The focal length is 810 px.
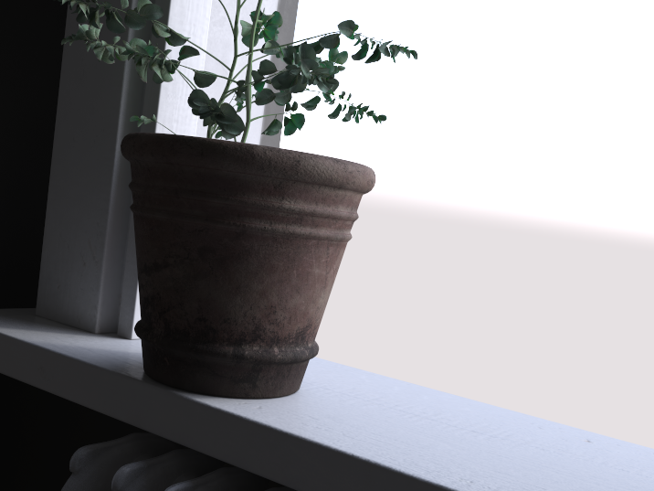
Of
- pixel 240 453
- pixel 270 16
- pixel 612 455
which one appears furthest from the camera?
pixel 270 16

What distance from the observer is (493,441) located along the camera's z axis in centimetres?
108

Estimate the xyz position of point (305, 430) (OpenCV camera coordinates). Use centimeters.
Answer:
(-3, 23, 100)

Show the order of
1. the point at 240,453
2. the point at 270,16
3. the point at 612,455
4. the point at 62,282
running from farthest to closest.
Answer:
the point at 62,282 > the point at 270,16 > the point at 612,455 > the point at 240,453

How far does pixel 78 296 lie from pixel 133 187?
1.37 ft

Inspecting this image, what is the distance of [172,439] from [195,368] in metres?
0.10

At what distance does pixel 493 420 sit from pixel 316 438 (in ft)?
1.13

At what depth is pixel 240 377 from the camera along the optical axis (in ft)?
3.61

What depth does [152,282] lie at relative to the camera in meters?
1.11

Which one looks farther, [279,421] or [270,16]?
[270,16]

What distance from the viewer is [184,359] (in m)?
1.10

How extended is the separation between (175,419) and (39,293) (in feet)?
1.87

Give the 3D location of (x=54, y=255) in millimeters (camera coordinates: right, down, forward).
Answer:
(-508, 19, 1501)

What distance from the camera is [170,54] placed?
4.62ft

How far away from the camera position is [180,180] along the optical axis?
1055mm

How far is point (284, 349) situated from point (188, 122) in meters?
0.53

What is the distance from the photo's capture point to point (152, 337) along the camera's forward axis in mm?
1114

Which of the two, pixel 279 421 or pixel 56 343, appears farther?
pixel 56 343

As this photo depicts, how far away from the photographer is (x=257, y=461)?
39.5 inches

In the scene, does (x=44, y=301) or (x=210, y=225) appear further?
(x=44, y=301)

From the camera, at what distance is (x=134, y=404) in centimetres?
114

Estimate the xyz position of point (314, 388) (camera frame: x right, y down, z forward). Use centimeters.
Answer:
(-2, 22, 124)

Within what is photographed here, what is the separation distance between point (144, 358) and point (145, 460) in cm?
15
